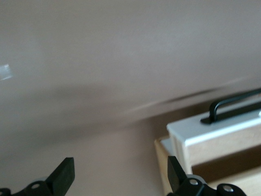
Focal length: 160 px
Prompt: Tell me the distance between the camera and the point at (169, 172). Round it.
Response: Looks like 0.14 m.

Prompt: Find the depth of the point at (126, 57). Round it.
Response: Close to 0.38 m.

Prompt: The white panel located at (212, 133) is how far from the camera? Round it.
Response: Its depth is about 0.26 m.

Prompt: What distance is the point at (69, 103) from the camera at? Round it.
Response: About 0.39 m.

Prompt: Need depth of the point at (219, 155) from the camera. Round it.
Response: The point at (219, 155) sits about 0.32 m away.

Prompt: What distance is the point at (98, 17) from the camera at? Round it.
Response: About 0.35 m.

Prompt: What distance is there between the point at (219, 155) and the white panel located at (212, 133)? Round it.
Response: roughly 0.09 m

